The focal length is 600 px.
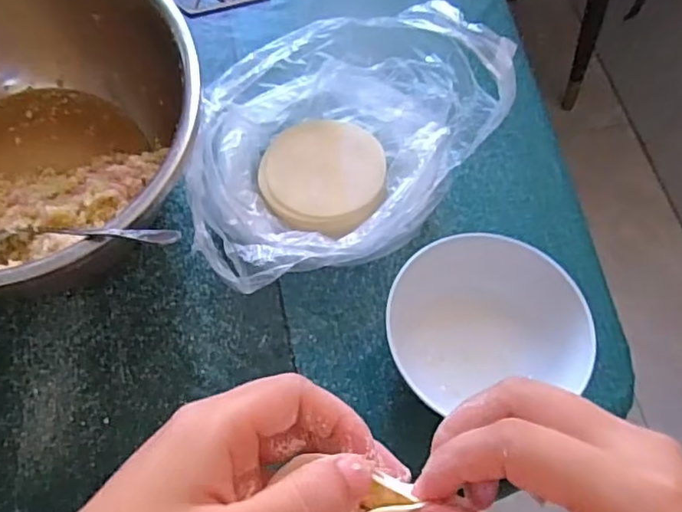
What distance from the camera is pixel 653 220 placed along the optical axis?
4.680 ft

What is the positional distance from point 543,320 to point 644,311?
3.817ft

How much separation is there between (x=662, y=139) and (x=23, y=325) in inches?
54.58

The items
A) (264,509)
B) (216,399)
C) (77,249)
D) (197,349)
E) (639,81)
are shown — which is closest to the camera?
(264,509)

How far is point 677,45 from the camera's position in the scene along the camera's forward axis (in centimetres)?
135.2

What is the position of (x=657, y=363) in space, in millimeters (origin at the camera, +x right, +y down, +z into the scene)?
(669, 239, 1384)

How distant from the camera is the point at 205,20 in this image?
1.732 feet

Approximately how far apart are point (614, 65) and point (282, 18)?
114.3 centimetres

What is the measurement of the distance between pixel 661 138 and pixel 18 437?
1.418 metres

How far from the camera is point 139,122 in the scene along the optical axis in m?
0.474

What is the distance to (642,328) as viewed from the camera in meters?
1.417

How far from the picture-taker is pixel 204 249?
1.316 ft

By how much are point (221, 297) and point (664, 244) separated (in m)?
1.257

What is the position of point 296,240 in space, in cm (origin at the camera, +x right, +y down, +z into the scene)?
(-3.3, -1.0, 41.2)

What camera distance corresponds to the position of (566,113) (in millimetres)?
1543

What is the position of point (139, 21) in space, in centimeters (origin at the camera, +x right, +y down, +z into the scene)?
(-15.2, -17.2, 44.6)

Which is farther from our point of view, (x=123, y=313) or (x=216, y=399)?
(x=123, y=313)

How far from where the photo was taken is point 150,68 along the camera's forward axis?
459 mm

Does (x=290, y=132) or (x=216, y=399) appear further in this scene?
(x=290, y=132)

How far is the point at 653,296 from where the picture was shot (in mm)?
1408

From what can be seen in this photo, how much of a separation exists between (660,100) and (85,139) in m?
1.297

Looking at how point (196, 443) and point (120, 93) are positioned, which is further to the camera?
point (120, 93)

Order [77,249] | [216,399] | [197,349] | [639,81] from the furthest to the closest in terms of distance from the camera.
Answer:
[639,81], [197,349], [77,249], [216,399]
